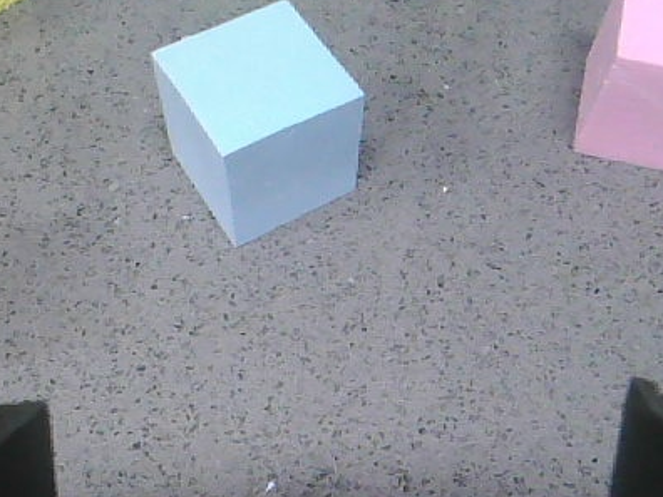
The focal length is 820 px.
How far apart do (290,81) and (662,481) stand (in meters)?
0.241

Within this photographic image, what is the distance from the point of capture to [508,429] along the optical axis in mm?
301

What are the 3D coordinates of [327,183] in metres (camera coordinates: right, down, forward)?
(-0.002, -0.027, 0.340)

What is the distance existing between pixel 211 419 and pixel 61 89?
179 millimetres

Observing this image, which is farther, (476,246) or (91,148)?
(91,148)

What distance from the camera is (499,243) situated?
34.4 cm

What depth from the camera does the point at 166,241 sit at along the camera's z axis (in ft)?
1.117

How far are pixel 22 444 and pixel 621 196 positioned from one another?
31.6 centimetres

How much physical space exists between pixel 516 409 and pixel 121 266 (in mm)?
165

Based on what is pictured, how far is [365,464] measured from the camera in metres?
0.292

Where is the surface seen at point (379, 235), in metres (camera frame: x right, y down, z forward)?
(0.020, -0.006, 0.345)

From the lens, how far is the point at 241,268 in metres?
0.335

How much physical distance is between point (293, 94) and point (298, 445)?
5.07 inches

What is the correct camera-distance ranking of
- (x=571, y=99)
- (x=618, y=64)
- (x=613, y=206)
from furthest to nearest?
(x=571, y=99) > (x=613, y=206) > (x=618, y=64)

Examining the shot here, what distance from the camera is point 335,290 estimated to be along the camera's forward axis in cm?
33.1

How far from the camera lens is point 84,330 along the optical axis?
31.8 cm

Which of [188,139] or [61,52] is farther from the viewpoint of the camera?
[61,52]

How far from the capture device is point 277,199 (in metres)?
0.330

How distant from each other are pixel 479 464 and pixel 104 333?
150 millimetres

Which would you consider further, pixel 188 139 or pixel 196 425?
pixel 188 139

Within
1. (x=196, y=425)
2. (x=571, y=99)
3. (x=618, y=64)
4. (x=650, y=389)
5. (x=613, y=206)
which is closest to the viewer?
(x=650, y=389)

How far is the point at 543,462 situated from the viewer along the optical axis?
0.295 m

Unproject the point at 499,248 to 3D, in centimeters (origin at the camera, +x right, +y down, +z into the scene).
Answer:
(7.0, 0.0, 34.3)
